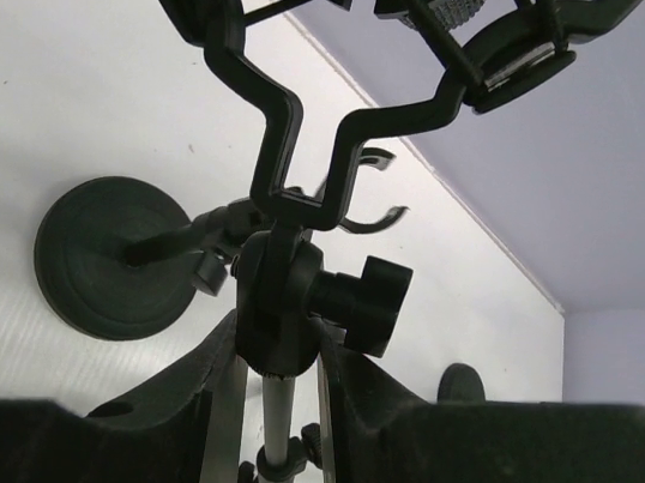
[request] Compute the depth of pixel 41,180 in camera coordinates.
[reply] 29.9 centimeters.
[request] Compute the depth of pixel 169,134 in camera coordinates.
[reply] 37.5 centimeters.
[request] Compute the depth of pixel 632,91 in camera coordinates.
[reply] 51.4 centimeters.
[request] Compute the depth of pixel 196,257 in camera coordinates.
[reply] 35.8 centimeters.
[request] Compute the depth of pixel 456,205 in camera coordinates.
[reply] 71.6 centimeters.
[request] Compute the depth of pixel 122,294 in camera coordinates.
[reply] 30.9 centimeters.
